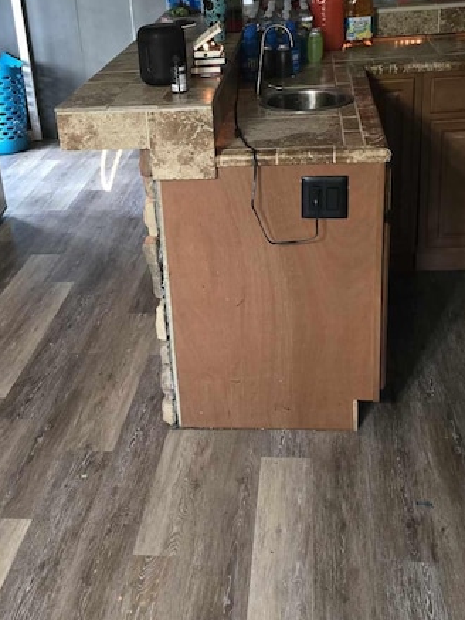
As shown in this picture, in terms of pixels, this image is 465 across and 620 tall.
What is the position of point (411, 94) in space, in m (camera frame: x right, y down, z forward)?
(0.67, -0.81, 2.89)

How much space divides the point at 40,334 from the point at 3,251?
0.88 meters

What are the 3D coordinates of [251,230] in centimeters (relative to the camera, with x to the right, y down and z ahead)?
(5, -22, 209)

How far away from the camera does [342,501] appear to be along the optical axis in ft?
6.92

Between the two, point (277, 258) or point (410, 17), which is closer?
point (277, 258)

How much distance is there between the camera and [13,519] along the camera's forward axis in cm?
208

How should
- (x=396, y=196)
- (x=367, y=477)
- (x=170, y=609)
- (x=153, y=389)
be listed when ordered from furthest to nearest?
(x=396, y=196)
(x=153, y=389)
(x=367, y=477)
(x=170, y=609)

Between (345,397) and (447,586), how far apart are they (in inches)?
24.1

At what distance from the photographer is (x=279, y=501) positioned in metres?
2.12

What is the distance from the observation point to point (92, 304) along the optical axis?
314cm

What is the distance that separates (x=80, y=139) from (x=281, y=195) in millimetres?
550

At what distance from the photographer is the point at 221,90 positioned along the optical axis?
2178 mm

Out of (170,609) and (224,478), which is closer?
(170,609)

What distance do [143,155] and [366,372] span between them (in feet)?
2.90

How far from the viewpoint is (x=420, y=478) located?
7.12ft

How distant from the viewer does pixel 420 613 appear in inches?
70.7

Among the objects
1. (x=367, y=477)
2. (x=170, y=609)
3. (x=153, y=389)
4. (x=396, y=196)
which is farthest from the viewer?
(x=396, y=196)

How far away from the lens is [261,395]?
91.6 inches

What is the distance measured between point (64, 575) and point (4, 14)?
4.16 m

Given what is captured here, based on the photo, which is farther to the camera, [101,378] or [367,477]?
[101,378]

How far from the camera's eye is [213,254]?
6.98 feet

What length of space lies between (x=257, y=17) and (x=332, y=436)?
64.8 inches

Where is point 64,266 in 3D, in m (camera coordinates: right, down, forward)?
(-0.77, -0.20, 3.48)
